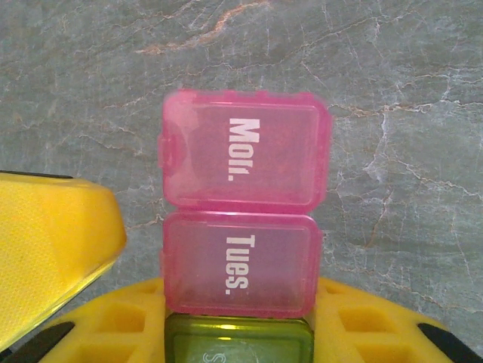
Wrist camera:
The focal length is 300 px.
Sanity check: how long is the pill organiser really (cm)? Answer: 4.0
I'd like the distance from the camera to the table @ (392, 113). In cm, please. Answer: 19.3
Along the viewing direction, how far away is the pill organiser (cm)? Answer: 7.1
